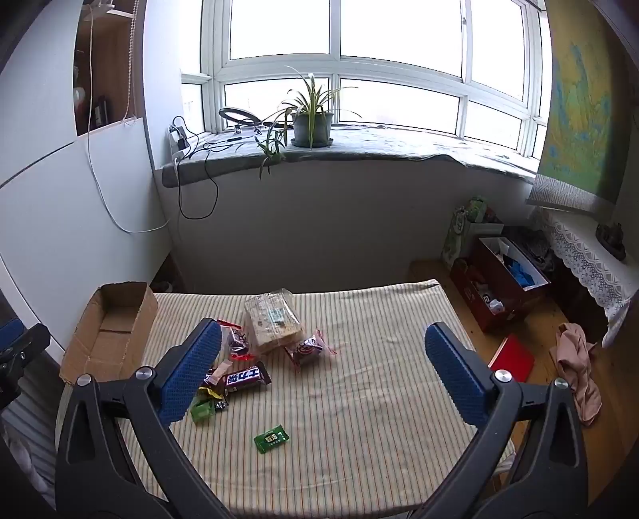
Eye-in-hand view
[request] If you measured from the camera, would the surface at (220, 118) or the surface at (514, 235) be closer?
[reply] The surface at (514, 235) is nearer the lens.
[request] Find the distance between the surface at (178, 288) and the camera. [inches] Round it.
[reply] Somewhere near 37 inches.
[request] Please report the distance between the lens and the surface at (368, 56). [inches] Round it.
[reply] Somewhere near 41 inches.
